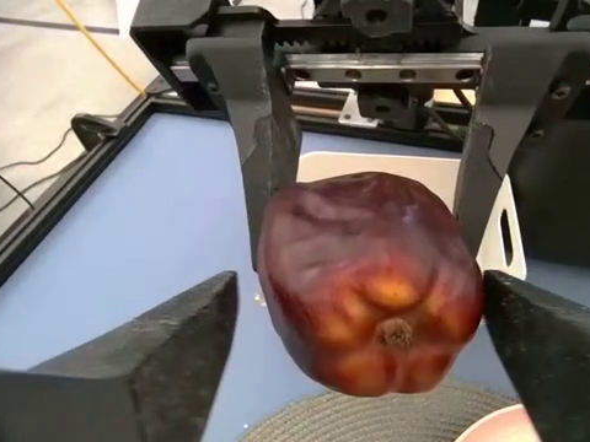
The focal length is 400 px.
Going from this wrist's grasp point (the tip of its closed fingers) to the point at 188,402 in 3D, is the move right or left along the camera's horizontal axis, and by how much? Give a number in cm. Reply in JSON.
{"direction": "left", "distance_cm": 3.9}

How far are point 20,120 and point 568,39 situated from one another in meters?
2.62

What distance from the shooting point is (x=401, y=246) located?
0.09 metres

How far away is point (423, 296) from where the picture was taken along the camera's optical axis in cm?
9.0

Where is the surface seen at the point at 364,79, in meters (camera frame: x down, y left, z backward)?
(-0.053, -0.026, -0.146)

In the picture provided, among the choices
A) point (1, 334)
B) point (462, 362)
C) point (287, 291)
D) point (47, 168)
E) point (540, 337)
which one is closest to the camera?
point (540, 337)

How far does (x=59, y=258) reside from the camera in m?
0.45

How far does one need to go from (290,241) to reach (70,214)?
46.1 centimetres

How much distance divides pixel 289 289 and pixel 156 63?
0.376 feet

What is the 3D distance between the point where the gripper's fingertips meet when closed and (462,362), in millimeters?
260

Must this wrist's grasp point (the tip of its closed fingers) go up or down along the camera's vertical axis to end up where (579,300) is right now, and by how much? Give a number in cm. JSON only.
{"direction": "down", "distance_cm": 5.1}

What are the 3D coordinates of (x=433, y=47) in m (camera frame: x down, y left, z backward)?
(-0.060, -0.048, -0.134)

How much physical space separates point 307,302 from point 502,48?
0.317ft

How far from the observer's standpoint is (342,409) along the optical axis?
1.008ft

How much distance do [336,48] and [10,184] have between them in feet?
6.86

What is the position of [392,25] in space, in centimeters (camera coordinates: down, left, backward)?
(-6.3, -3.1, -12.5)

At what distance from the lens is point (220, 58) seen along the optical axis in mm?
141

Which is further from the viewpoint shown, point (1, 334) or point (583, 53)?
point (1, 334)

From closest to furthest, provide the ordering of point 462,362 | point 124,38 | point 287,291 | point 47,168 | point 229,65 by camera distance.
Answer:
point 287,291 < point 229,65 < point 462,362 < point 47,168 < point 124,38

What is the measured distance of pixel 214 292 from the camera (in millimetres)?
91

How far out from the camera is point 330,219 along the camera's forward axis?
10.5 centimetres

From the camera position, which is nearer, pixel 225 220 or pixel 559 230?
pixel 559 230

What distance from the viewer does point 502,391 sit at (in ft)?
0.99

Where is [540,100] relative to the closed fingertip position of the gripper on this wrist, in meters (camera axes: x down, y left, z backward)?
(-0.058, -0.058, -0.009)

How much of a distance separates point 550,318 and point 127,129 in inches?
22.48

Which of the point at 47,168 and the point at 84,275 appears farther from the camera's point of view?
the point at 47,168

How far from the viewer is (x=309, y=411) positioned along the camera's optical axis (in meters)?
0.31
